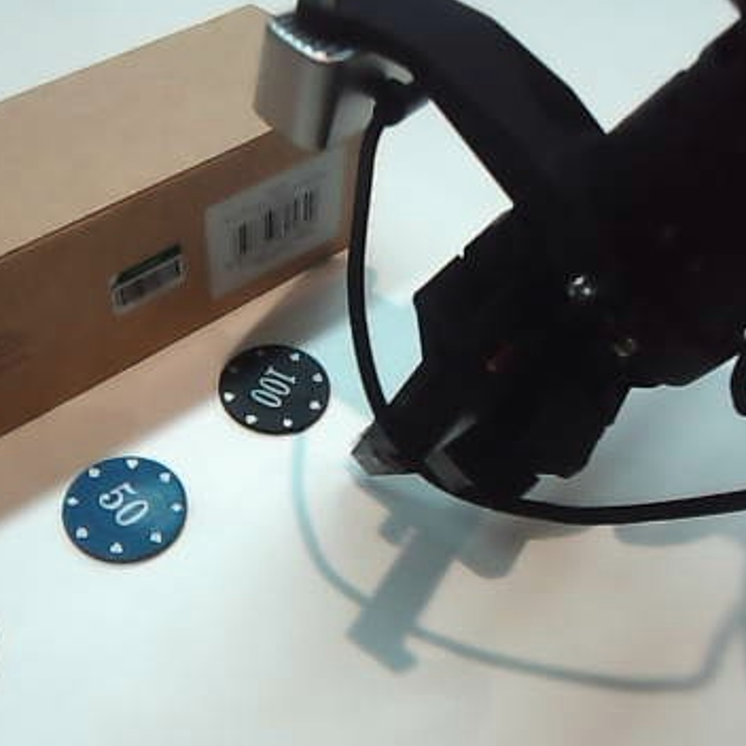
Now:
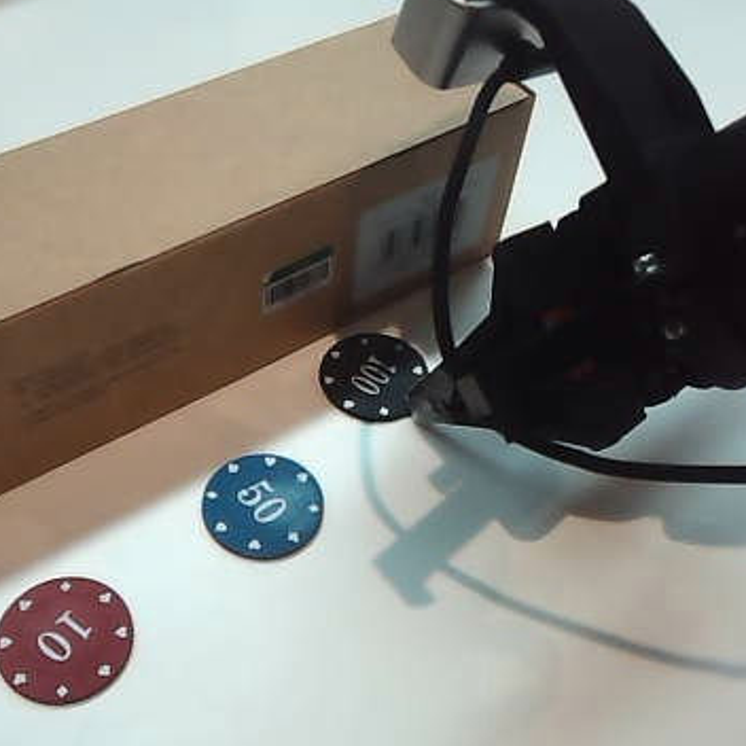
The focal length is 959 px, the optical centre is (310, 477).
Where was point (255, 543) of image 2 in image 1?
[117, 546]
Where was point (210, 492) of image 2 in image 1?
[71, 499]
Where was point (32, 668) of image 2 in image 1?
out of view
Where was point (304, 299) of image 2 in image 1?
[157, 299]
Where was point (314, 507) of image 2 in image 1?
[177, 506]
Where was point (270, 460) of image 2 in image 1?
[132, 463]
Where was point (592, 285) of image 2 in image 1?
moved
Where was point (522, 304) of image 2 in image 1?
moved
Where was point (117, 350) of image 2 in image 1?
out of view
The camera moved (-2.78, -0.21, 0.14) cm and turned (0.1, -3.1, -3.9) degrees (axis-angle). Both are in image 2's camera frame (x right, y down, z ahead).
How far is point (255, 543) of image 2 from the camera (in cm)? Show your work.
Same point in image 1: (117, 546)
Lens distortion: small
Without the rotation = (117, 546) rotated by (-0.1, 3.1, 3.9) degrees = (166, 536)
Shift in x = 166 - 255 = -89 px
Pixels from centre = 166 - 310 = -144 px
Depth = (focal length × move right - pixels from centre × move ahead) / shift = (959 × (-2.78) - (-144) × 0.14) / (-89) = (-2666.02 - (-20.16)) / (-89) = -2645.86 / (-89) = 29.7 cm
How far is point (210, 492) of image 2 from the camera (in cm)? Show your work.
Same point in image 1: (71, 499)
Lens distortion: small
Without the rotation = (71, 499) rotated by (-0.1, 3.1, 3.9) degrees = (124, 486)
Shift in x = 124 - 210 = -86 px
Pixels from centre = 124 - 310 = -186 px
Depth = (focal length × move right - pixels from centre × move ahead) / shift = (959 × (-2.78) - (-186) × 0.14) / (-86) = (-2666.02 - (-26.04)) / (-86) = -2639.98 / (-86) = 30.7 cm
